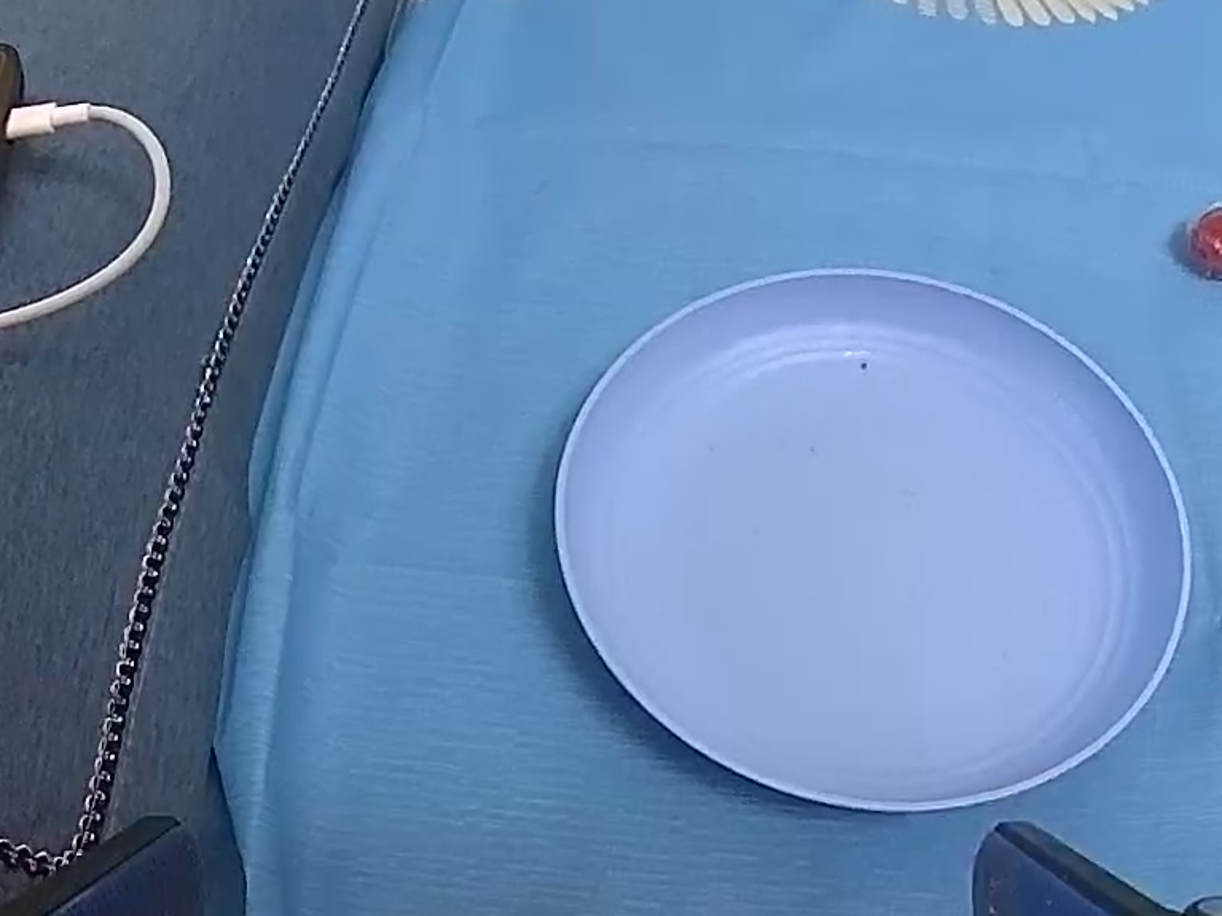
Where along the depth axis is the plate located at (x=873, y=539), counting from the camera, in cm? Roughly is fine. Just the number.
Answer:
36
check: width of the plate located at (x=873, y=539) < 8cm? Answer yes or no.
Answer:
no
